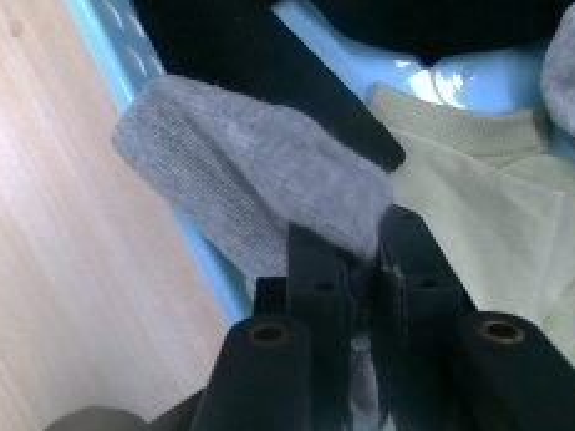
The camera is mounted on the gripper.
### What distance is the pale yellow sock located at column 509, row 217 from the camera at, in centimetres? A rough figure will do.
Its depth is about 20 cm.

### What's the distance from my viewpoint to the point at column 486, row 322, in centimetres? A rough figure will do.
That's 7 cm.

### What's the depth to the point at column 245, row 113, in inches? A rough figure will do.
Approximately 4 in.

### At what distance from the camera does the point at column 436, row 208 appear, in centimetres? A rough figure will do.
Looks like 21 cm.

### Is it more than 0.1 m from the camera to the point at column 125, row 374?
Yes

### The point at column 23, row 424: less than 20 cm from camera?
No

